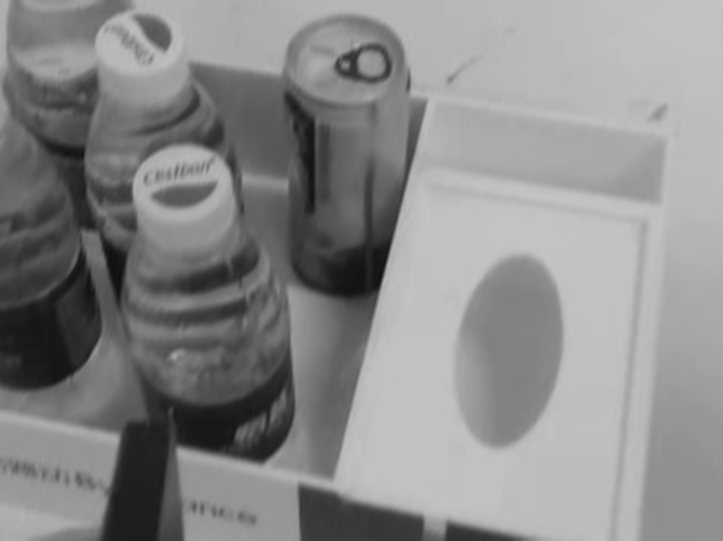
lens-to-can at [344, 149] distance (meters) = 0.530
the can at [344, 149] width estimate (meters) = 0.048
